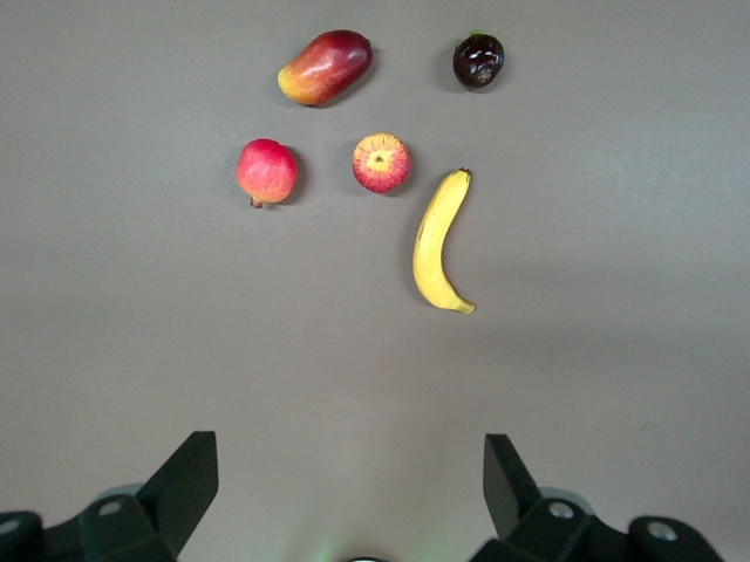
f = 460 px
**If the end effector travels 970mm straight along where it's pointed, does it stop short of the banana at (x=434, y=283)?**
Nope

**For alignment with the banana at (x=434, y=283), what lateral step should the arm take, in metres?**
It comes to 0.083m to the right.

